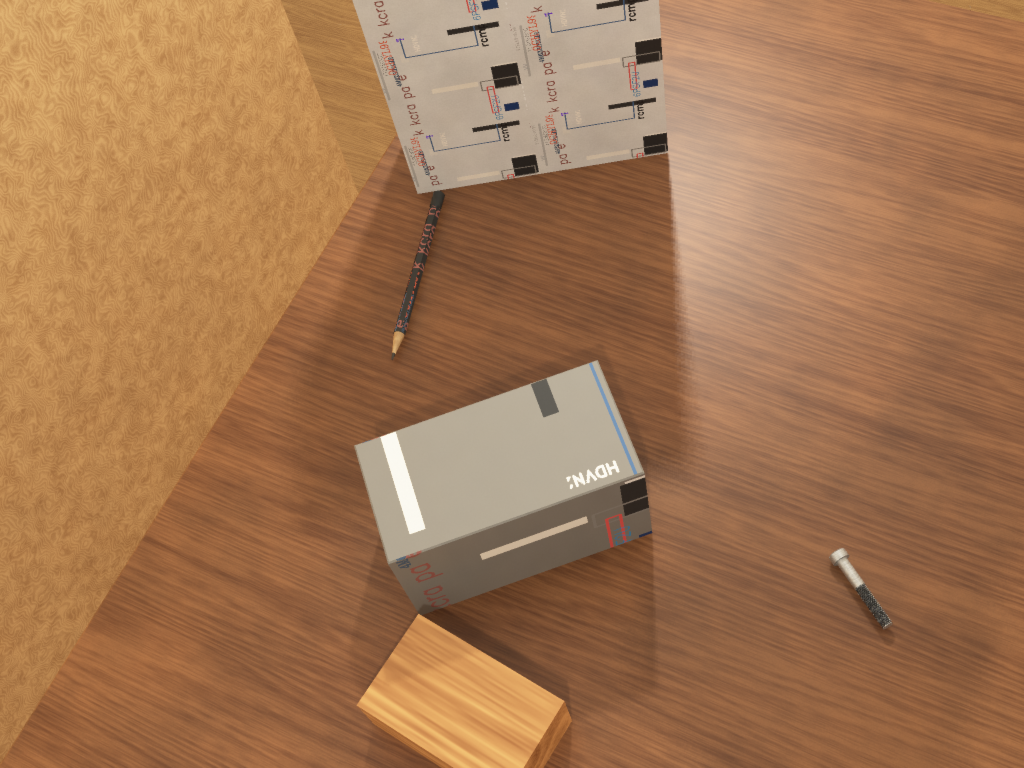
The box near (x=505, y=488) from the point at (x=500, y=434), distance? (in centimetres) 2.9
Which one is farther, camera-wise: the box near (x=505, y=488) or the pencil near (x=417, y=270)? pencil
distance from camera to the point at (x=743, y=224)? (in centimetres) 76.9
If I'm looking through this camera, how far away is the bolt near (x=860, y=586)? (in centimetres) 64.8
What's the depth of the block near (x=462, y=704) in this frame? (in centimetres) 61.9
